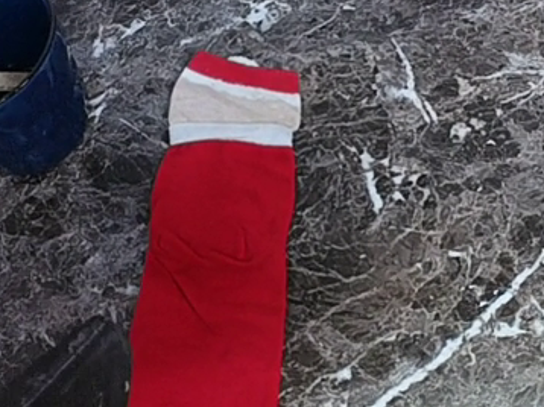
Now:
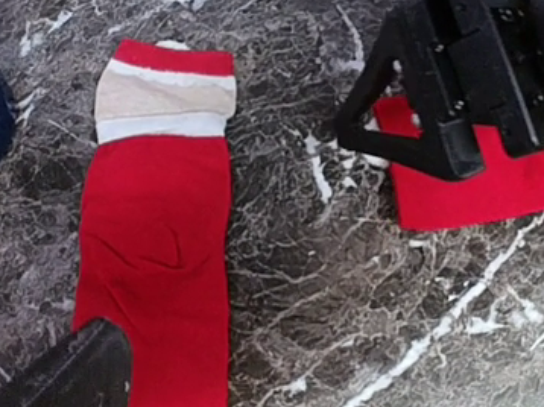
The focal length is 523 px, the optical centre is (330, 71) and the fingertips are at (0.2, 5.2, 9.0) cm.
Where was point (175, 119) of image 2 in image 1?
[246, 127]
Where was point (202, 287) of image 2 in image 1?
[264, 281]
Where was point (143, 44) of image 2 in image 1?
[216, 58]
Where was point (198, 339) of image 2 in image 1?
[257, 328]
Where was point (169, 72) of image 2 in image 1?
[239, 85]
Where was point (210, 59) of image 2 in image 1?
[278, 77]
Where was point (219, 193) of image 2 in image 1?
[284, 197]
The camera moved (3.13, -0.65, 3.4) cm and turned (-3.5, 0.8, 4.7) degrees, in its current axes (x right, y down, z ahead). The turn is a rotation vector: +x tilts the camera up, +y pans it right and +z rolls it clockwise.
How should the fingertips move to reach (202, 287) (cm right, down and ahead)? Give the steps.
Match in image 1: (264, 281)
Lens distortion: too large to triangulate
Depth ≈ 23.0 cm
Right of the camera ≈ -6.1 cm
Down from the camera ≈ 10.3 cm
From the fingertips = (right, down, depth) - fingertips = (-6.1, 10.3, 23.0) - (0.2, 5.2, 9.0) = (-6.3, 5.1, 14.0) cm
Between the fingers? no
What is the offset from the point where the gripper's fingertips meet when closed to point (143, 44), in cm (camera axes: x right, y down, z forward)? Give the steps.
Match in image 1: (216, 58)
Lens distortion: too large to triangulate
Depth ≈ 29.1 cm
Right of the camera ≈ -10.9 cm
Down from the camera ≈ -1.6 cm
From the fingertips = (right, down, depth) - fingertips = (-10.9, -1.6, 29.1) - (0.2, 5.2, 9.0) = (-11.1, -6.8, 20.1) cm
Between the fingers? no
